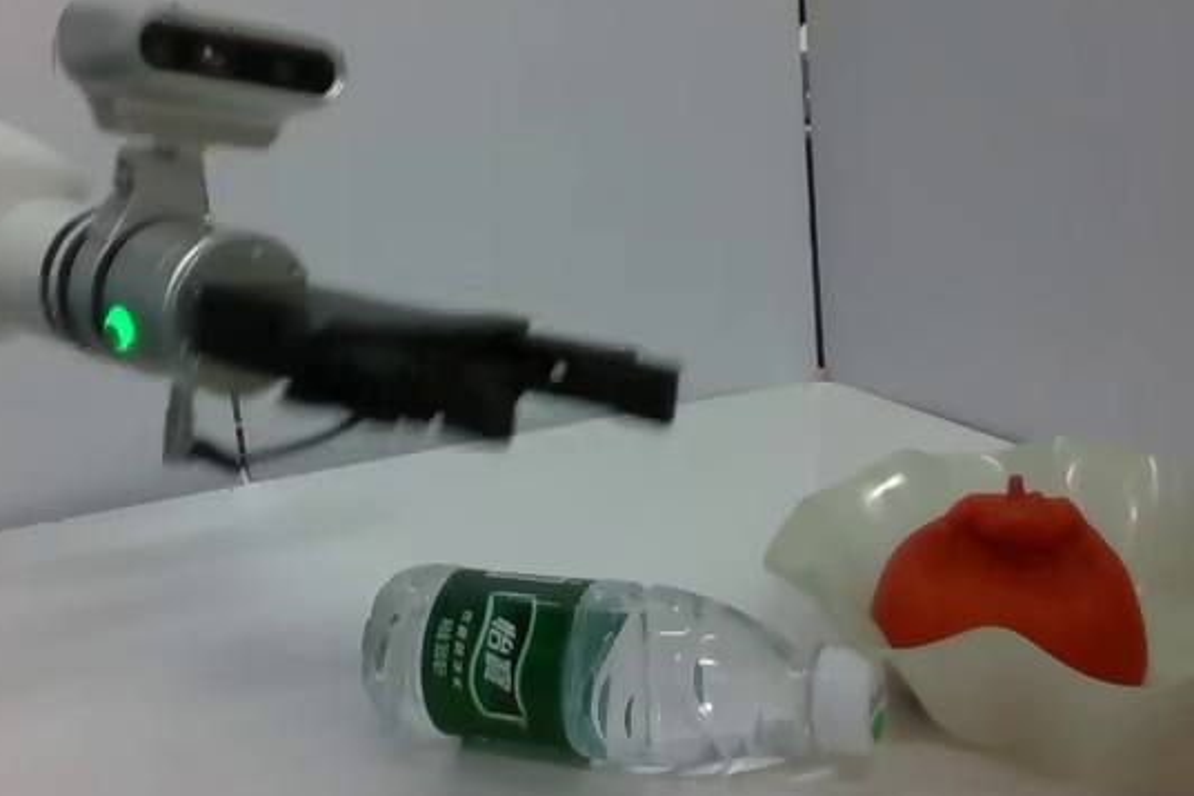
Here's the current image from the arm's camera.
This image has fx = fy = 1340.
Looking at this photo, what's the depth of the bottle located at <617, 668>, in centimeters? Depth: 44.4 centimeters.
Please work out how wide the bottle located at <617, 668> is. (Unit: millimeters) It's about 63 millimeters across.
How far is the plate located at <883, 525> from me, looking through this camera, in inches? The plate located at <883, 525> sits about 21.7 inches away.
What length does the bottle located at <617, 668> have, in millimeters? Roughly 184 millimeters.
